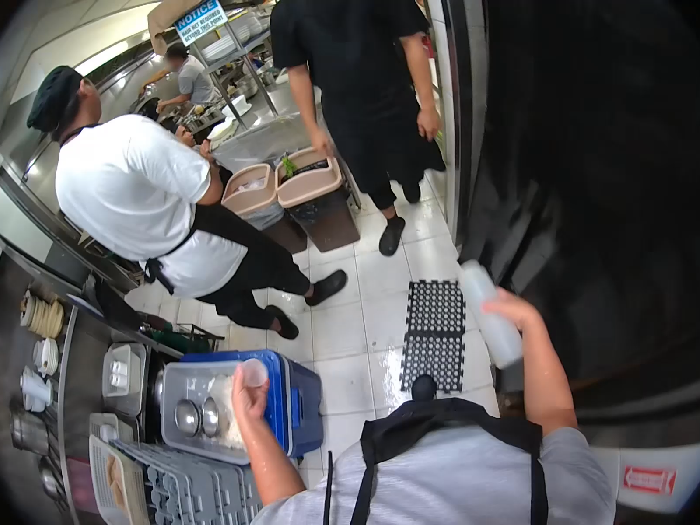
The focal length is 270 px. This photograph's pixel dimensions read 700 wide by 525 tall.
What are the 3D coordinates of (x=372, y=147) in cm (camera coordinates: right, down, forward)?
(8.8, -45.7, 99.6)

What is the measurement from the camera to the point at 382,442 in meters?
0.254

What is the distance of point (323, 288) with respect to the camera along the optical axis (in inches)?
55.47

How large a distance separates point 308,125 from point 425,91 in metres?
0.460

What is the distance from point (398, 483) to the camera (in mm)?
196

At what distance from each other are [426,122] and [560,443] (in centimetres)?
96.8

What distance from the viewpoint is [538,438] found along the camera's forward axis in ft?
0.678

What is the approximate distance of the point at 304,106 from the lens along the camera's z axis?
879 mm

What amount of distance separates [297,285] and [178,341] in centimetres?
84.2

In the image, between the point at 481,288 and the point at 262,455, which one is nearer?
the point at 262,455

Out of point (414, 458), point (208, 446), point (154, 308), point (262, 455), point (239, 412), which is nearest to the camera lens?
point (414, 458)

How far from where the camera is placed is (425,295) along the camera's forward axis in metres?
1.309

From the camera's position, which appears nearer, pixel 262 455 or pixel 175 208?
pixel 262 455

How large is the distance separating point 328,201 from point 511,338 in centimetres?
105.5

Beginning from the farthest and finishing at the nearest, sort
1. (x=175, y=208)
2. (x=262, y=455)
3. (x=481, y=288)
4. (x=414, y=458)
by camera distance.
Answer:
(x=175, y=208) > (x=481, y=288) > (x=262, y=455) > (x=414, y=458)

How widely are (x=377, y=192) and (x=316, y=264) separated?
23.85 inches

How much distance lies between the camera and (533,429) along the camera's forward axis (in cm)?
23.1

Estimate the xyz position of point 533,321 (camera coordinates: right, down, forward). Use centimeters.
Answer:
(31.1, 10.0, 37.1)

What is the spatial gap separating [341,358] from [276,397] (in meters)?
0.482

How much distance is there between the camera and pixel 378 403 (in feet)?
3.689

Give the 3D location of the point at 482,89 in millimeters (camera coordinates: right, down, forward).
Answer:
(417, -546, 639)

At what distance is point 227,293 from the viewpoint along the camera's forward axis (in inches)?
40.45

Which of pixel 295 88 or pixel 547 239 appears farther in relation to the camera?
pixel 295 88
